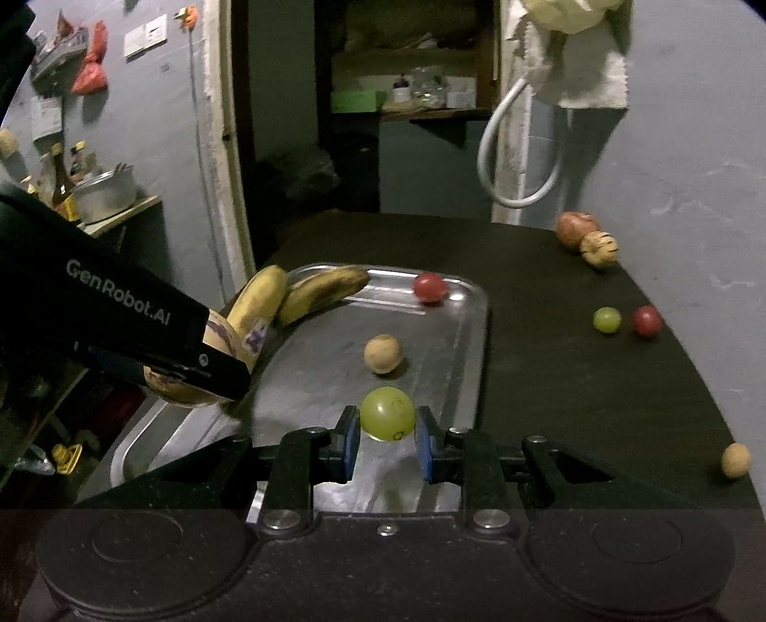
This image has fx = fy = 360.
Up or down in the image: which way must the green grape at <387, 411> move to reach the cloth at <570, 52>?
up
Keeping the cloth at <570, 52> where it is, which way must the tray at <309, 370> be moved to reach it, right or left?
right
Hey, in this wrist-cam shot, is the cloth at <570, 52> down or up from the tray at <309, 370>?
up
